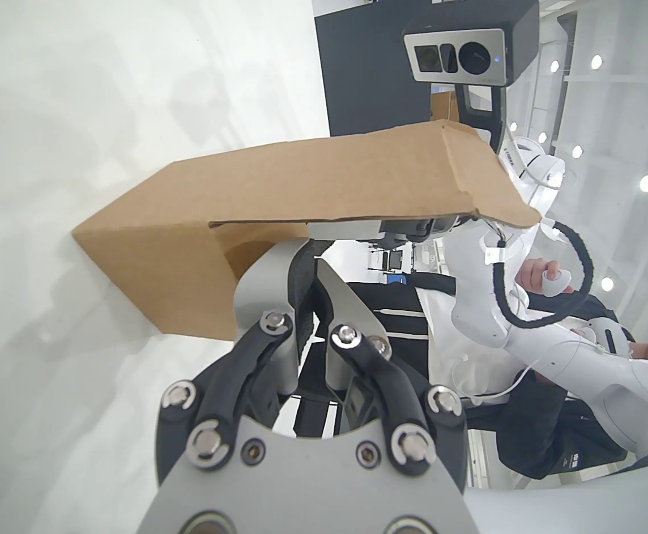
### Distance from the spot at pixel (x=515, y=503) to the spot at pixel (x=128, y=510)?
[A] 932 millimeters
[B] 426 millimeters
B

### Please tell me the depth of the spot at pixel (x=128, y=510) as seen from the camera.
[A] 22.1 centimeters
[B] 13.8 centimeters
B

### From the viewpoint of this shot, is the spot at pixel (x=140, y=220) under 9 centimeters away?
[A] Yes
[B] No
B

